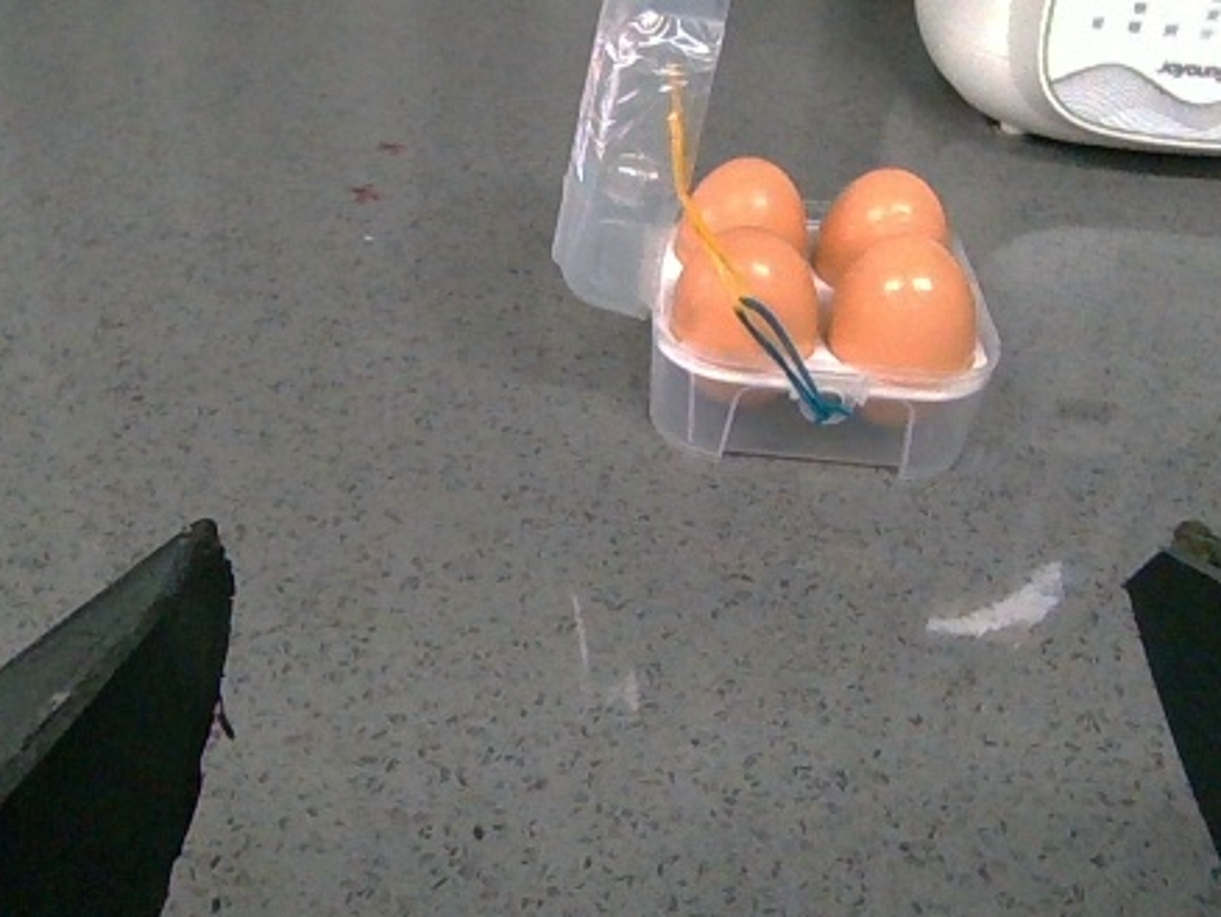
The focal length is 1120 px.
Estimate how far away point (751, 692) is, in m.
0.25
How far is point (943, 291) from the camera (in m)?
0.31
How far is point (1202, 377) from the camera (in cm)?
37.4
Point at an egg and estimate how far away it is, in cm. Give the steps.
Position in the image: (885, 202)
Opposite edges: (817, 241), (934, 195)
Size in the image = √((934 − 817)² + (241 − 195)²) = 126 px
True size ≈ 3.8 cm
Distance = focal length × true size / size in the image = 1120 × 3.8 / 126 = 33.8 cm
